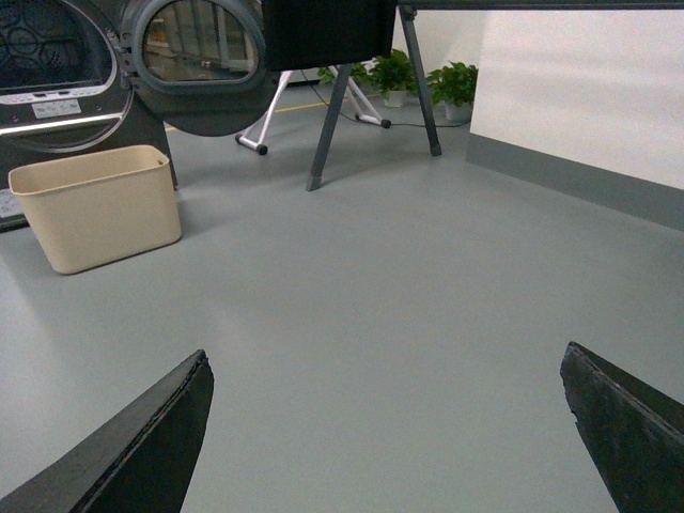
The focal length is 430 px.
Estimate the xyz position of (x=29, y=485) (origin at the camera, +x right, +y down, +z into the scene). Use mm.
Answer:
(-44, 31, 59)

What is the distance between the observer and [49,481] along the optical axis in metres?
0.07

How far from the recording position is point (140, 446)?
7.0 centimetres

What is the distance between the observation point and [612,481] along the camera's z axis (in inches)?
3.26

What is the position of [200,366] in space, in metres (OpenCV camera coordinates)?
(-0.030, 0.022, 0.091)

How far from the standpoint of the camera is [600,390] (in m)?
0.09

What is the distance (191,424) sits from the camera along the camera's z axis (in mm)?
88

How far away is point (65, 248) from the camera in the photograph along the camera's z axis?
41.90 inches

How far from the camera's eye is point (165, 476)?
79 millimetres

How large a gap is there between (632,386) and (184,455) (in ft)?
0.29

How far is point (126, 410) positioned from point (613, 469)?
3.65 inches

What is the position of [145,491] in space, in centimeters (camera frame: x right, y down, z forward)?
(-3.4, 3.9, 7.3)

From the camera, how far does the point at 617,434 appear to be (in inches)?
3.19

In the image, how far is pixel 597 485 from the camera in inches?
3.40
